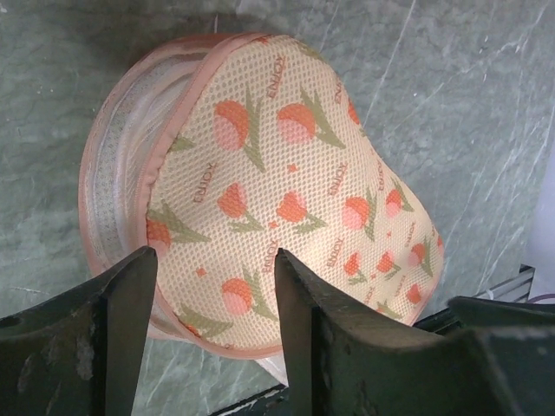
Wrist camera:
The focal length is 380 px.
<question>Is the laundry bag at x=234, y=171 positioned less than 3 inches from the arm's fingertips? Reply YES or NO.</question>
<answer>YES</answer>
